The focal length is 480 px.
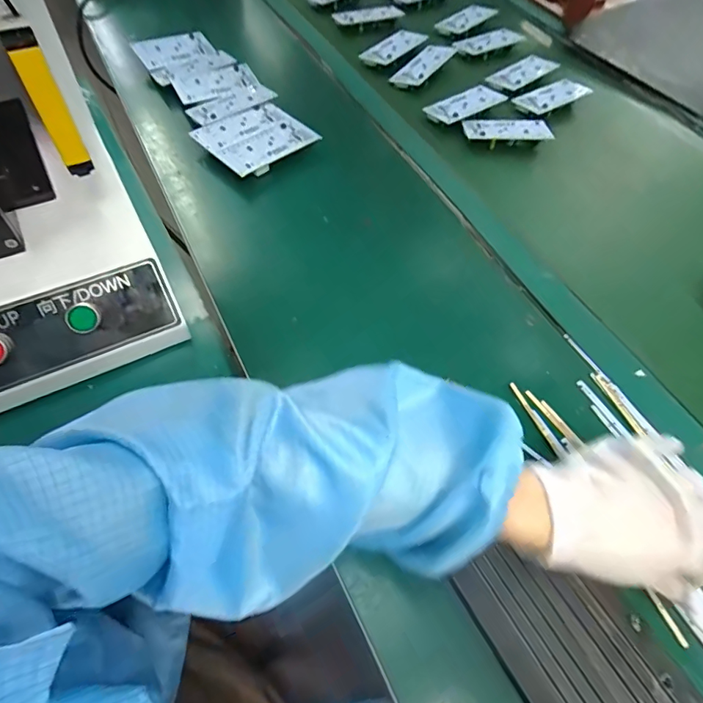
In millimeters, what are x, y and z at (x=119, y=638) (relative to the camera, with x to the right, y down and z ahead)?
(-161, 200, 332)

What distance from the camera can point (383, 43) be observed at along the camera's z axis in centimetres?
76.0

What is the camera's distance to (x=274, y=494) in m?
0.294

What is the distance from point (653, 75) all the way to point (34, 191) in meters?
0.892

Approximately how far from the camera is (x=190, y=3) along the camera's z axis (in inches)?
35.40

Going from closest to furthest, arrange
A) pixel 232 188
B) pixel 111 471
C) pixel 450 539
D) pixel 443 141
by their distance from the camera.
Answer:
pixel 111 471 < pixel 450 539 < pixel 232 188 < pixel 443 141

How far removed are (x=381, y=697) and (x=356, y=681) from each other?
2.8 centimetres

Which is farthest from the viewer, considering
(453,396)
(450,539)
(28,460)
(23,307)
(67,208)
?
(67,208)

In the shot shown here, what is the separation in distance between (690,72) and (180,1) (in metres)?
0.886

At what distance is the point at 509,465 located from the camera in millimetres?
287

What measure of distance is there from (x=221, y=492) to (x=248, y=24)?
154.2cm

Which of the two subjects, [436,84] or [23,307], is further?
[436,84]

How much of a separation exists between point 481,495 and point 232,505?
141mm

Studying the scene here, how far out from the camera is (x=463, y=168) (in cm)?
63.5

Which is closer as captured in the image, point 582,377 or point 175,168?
point 582,377

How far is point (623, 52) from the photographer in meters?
0.804

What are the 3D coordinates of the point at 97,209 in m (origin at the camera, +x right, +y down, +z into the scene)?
(-0.268, -0.150, 0.503)

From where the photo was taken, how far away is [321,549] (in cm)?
31.0

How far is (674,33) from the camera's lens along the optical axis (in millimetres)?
872

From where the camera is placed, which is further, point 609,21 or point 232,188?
point 609,21

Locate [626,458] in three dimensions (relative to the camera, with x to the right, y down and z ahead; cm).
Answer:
(18.4, 7.2, 31.9)

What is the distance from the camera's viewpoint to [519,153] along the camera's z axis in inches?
25.54

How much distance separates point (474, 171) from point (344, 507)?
0.509 metres
